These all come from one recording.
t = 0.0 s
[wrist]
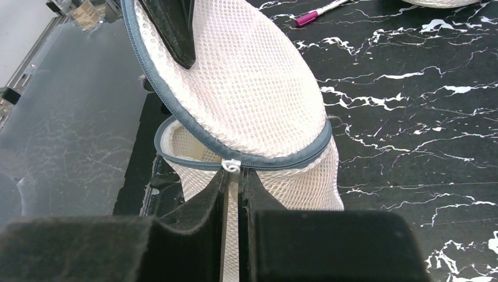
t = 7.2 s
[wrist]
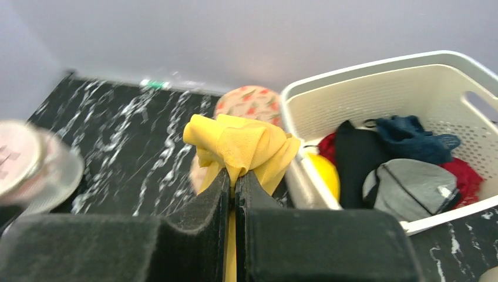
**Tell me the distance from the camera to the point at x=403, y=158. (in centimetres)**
46.2

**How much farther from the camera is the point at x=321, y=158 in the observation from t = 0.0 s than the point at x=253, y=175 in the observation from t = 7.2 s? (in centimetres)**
4.0

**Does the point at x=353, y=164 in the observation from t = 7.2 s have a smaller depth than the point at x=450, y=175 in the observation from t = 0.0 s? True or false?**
false

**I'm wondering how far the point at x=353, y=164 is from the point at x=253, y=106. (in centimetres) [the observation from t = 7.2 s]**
24.7

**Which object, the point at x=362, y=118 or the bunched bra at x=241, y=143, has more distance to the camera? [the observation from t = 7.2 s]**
point at x=362, y=118

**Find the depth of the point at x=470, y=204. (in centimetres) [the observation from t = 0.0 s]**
25.7

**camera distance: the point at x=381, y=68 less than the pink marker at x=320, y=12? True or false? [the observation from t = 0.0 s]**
true

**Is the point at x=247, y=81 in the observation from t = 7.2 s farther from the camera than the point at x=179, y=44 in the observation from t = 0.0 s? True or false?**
true

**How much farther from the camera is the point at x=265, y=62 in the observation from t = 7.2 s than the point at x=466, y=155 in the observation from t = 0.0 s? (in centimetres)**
32.7

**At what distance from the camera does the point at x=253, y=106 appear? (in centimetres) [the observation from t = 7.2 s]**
58.2

